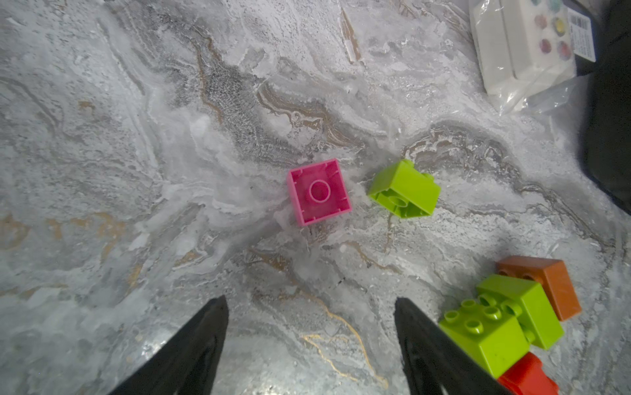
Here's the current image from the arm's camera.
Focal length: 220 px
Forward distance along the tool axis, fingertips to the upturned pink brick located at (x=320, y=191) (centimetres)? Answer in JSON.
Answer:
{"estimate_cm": 6.0}
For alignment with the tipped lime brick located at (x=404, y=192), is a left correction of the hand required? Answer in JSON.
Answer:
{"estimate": false}
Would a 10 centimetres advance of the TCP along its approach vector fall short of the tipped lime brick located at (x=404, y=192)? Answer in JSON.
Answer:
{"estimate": false}
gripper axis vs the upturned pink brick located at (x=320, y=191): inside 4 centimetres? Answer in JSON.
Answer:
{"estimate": true}
